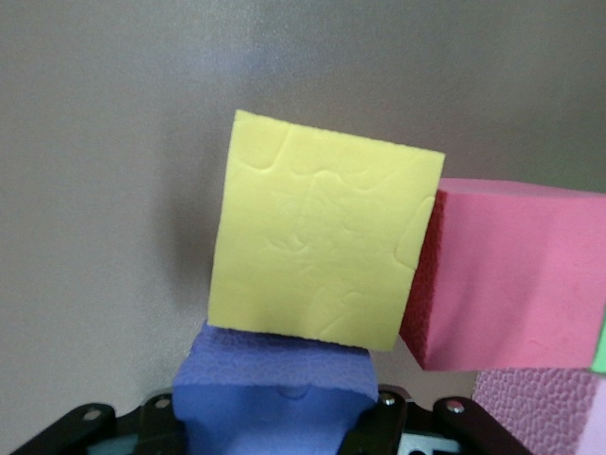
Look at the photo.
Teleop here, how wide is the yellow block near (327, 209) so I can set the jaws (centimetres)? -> 5.6 centimetres
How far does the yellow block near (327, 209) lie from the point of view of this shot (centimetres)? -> 9.9 centimetres
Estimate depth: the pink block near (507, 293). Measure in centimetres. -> 11.4 centimetres
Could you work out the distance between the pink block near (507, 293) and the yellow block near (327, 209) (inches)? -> 2.5 inches
